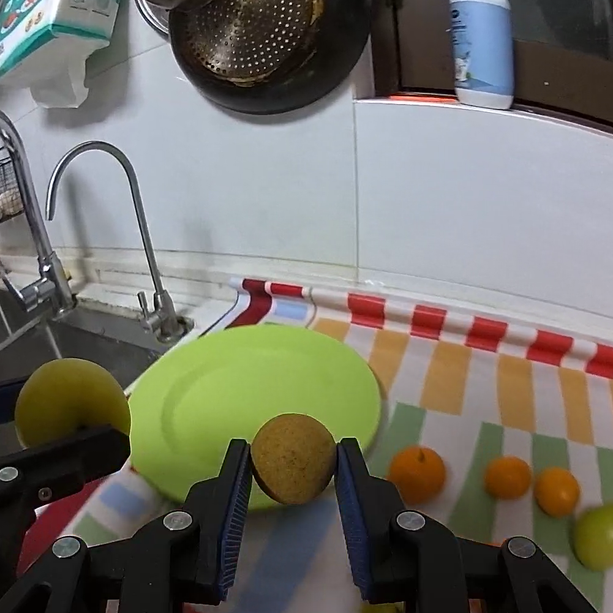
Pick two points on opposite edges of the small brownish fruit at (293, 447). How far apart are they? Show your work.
Physical span ≈ 2.8 cm
Edge pixels: (293, 413), (293, 505)
Span in pixels = 505 − 413 = 92 px
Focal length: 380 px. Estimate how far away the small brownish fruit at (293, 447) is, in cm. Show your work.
Depth = focal length × physical span / span in pixels = 380 × 2.8 / 92 = 11.6 cm
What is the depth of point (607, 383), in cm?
30.3
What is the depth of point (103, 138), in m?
0.454
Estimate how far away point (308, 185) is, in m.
0.384
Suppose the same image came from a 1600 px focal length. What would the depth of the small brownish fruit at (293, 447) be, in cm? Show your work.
Depth = focal length × physical span / span in pixels = 1600 × 2.8 / 92 = 48.7 cm
